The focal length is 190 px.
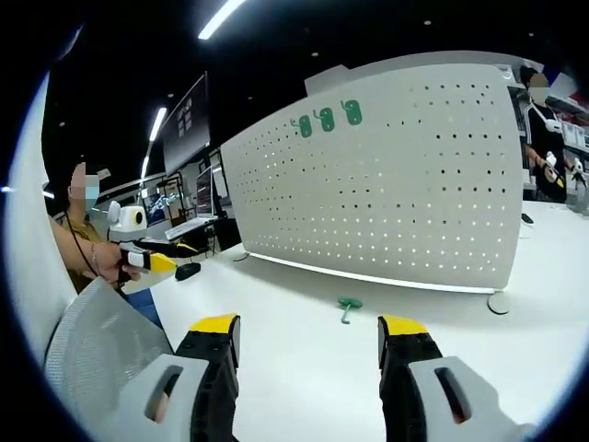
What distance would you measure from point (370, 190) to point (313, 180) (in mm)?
118

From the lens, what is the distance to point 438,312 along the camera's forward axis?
0.230 metres

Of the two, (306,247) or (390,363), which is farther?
(306,247)

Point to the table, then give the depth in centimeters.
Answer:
(305,369), 20.1 centimeters

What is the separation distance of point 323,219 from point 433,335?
29.4 cm

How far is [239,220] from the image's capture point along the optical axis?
60.2 centimetres

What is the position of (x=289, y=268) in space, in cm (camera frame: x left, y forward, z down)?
(4.1, 49.2, 10.8)

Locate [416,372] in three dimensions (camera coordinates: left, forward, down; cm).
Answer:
(-3.7, 4.4, 4.9)

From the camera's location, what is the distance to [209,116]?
2.008 ft

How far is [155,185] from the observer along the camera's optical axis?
4.359 m

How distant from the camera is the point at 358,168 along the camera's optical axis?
0.310 metres

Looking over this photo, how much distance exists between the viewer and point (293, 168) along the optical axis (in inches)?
15.64

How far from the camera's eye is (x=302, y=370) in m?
0.199

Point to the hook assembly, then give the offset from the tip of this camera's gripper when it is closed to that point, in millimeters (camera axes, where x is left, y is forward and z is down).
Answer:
(349, 305), offset (-62, 174, 76)

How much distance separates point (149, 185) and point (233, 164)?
230.35 inches

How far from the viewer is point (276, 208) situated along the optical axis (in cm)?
47.1

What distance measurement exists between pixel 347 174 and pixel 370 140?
74 millimetres

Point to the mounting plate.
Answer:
(404, 175)

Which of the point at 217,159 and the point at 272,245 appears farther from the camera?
the point at 217,159

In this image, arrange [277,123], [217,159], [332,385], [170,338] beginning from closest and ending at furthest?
[332,385] < [170,338] < [277,123] < [217,159]
